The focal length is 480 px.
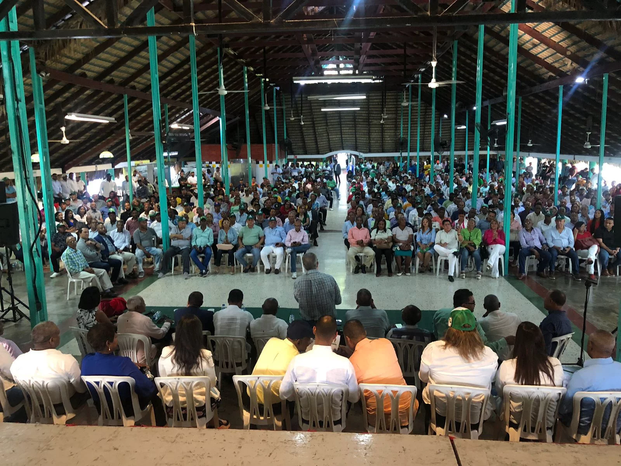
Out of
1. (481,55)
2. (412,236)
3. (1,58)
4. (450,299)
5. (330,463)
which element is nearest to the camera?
(330,463)

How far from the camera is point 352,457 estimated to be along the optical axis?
2.04 meters

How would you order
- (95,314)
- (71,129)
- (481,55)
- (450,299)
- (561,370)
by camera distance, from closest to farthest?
(561,370)
(95,314)
(450,299)
(481,55)
(71,129)

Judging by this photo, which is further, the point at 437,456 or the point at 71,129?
the point at 71,129

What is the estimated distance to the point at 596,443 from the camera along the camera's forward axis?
2693mm

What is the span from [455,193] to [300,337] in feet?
31.4

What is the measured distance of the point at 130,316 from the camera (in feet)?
13.1

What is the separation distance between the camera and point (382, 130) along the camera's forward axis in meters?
27.3

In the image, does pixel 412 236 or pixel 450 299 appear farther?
pixel 412 236

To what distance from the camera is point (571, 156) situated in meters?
18.6

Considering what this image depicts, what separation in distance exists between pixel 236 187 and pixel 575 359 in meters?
13.6

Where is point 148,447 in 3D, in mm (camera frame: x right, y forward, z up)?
(-719, 2146, -956)

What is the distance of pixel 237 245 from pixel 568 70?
365 inches

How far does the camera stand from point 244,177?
20.7 metres

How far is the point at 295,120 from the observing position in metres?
27.0

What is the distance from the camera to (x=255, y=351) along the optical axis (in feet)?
13.7

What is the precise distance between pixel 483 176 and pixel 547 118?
3032 mm

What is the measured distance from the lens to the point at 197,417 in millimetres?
2971

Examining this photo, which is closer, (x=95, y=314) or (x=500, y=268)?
(x=95, y=314)

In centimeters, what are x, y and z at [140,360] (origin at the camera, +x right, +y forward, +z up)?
(-137, 390, -103)

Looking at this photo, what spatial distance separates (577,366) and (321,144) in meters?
26.1

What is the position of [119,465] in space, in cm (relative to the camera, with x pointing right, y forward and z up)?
(-80, 203, -98)

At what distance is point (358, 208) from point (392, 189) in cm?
773
